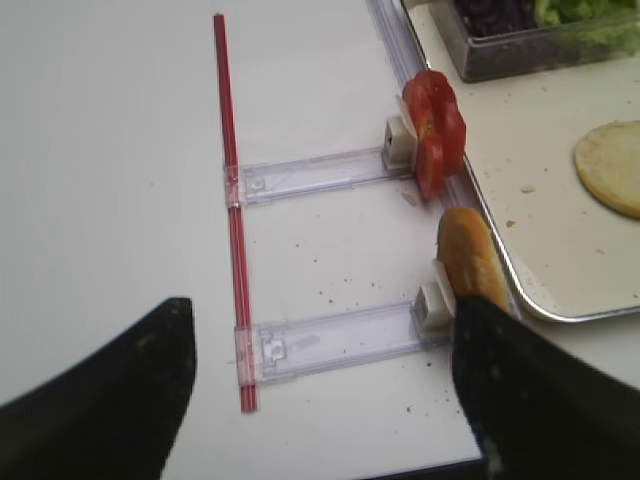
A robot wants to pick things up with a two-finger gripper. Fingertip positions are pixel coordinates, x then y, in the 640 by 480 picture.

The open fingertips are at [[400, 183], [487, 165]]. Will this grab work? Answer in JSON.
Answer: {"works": true}

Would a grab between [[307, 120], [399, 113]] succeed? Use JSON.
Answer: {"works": false, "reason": "finger_hits_object"}

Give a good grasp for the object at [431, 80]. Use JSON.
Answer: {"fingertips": [[380, 155], [469, 115]]}

